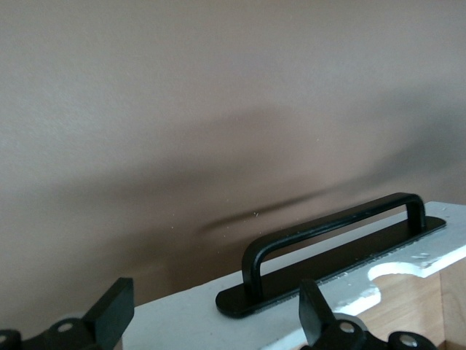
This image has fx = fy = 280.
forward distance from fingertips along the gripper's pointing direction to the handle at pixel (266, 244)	31 millimeters.
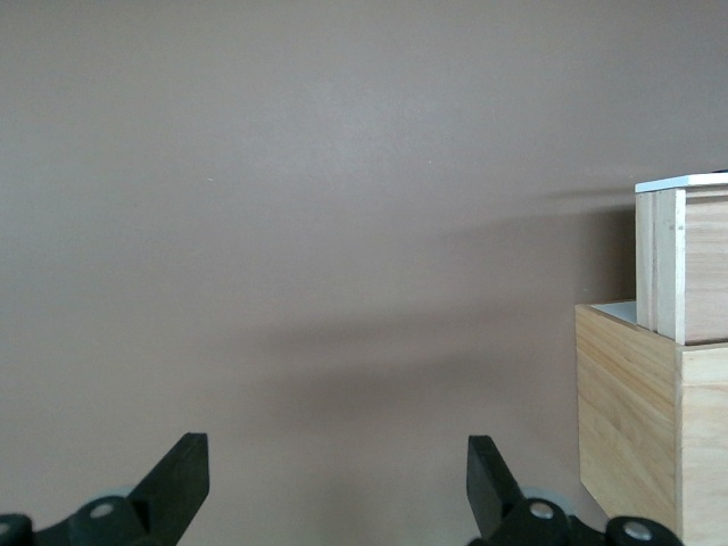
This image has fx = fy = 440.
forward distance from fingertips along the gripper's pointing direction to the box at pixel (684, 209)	233 millimeters.
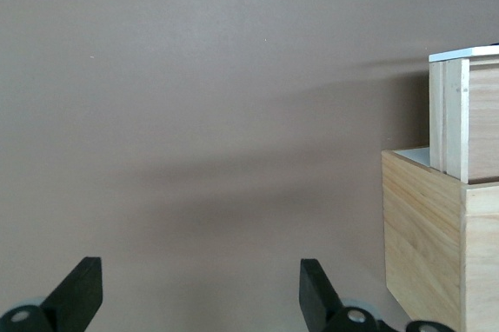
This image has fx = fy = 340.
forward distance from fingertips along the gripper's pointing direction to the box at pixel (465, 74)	213 millimeters.
